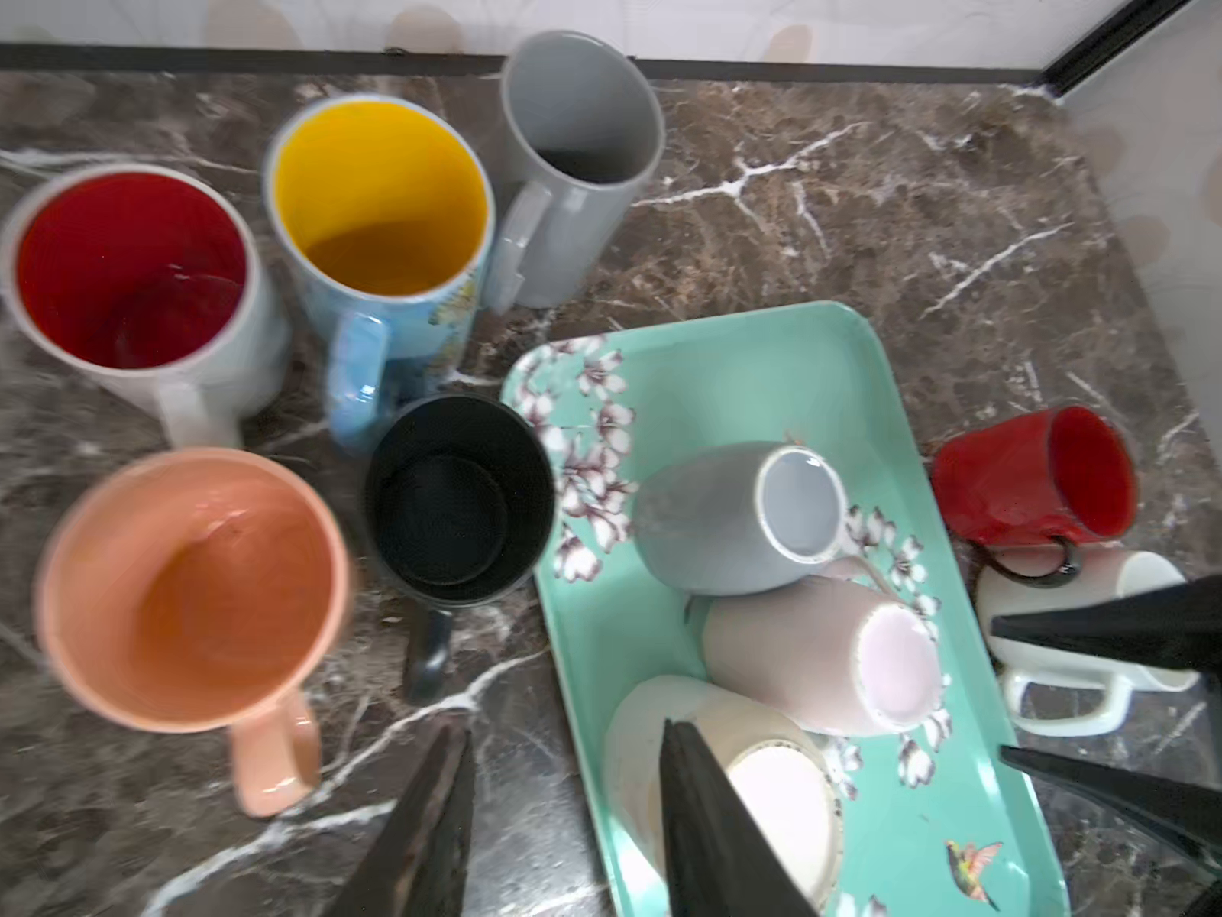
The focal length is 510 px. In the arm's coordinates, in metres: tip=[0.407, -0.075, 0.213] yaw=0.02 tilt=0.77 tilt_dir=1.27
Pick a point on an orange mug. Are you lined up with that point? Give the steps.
Orange mug: at (191, 587)
Spot straight below the gripper: (464, 649)
Offset right in the image ≈ -0.130 m
Offset up in the image ≈ 0.032 m
Image right, in the arm's axes = (cos(yaw), sin(yaw)) = (cos(0.02), sin(0.02)) = (1.000, 0.020)
Image up, in the arm's axes = (-sin(yaw), cos(yaw)) = (-0.020, 1.000)
Move = offset right × image right + offset up × image up = -0.130 × (1.000, 0.020) + 0.032 × (-0.020, 1.000) = (-0.131, 0.029) m
Target = tip + move = (0.407, -0.075) + (-0.131, 0.029) = (0.276, -0.046) m
Length of the move = √((-0.131)² + 0.029²) = 0.134 m
Lined up (within 0.02 m)? 0.134 ≥ 0.02, so no
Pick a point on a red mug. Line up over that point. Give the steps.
Red mug: at (1031, 477)
Spot straight below the gripper: (464, 649)
Offset right in the image ≈ 0.356 m
Offset up in the image ≈ 0.095 m
Image right, in the arm's axes = (cos(yaw), sin(yaw)) = (cos(0.02), sin(0.02)) = (1.000, 0.020)
Image up, in the arm's axes = (-sin(yaw), cos(yaw)) = (-0.020, 1.000)
Move = offset right × image right + offset up × image up = 0.356 × (1.000, 0.020) + 0.095 × (-0.020, 1.000) = (0.354, 0.102) m
Target = tip + move = (0.407, -0.075) + (0.354, 0.102) = (0.761, 0.027) m
Length of the move = √(0.354² + 0.102²) = 0.368 m
Lined up already (within 0.02 m)? 0.368 ≥ 0.02, so no
